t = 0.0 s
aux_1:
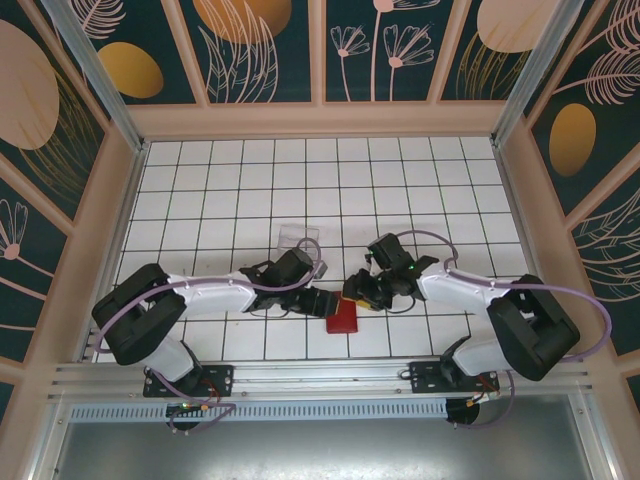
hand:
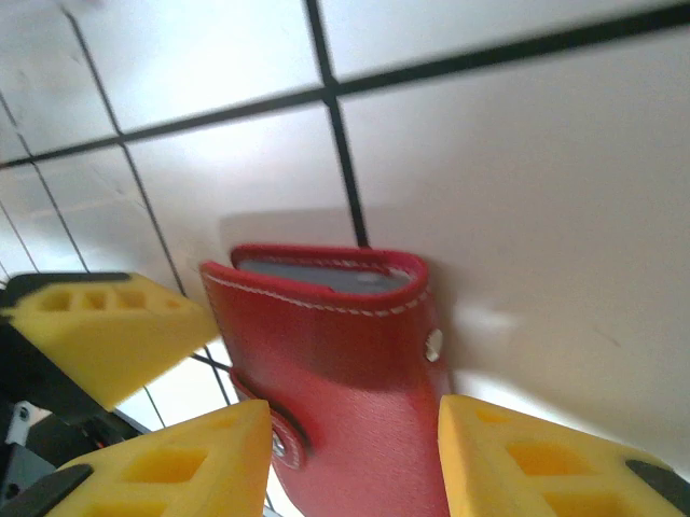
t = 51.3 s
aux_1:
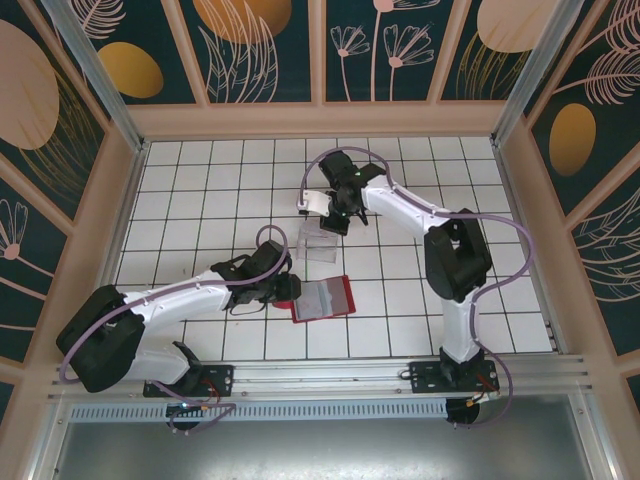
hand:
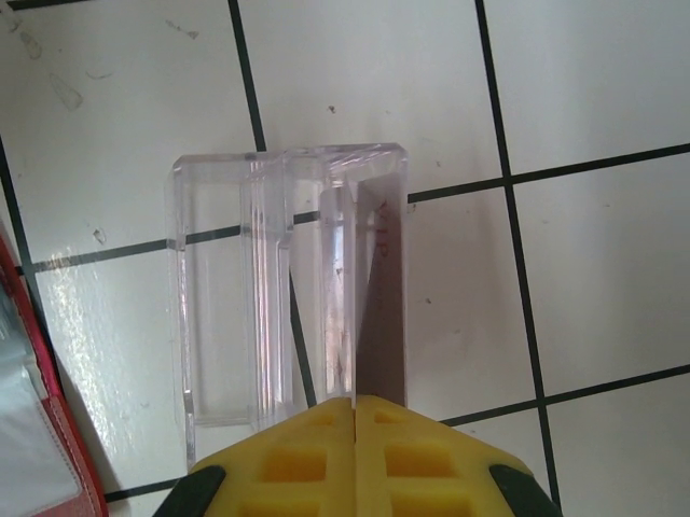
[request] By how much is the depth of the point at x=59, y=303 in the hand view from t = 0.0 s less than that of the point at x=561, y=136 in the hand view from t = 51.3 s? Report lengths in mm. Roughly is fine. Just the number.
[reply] 32
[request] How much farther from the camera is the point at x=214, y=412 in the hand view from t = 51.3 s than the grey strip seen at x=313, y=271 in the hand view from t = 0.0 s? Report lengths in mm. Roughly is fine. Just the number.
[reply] 63
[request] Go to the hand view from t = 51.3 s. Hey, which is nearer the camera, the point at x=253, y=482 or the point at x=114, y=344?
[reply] point at x=253, y=482
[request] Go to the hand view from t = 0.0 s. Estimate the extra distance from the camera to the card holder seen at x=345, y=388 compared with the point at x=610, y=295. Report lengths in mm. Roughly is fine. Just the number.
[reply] 26
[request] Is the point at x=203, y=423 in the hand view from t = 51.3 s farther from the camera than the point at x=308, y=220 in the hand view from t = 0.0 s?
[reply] yes
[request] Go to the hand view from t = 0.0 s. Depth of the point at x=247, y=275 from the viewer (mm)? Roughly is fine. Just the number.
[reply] 111
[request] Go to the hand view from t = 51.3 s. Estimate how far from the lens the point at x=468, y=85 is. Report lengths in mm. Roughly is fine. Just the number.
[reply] 178
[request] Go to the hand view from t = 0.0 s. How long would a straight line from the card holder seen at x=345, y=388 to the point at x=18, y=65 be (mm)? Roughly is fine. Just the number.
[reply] 193
